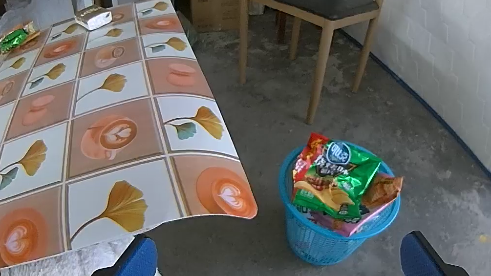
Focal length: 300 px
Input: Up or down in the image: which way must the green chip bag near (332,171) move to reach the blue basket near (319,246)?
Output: Down.
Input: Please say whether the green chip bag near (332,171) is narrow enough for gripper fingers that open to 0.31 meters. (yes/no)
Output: Yes.
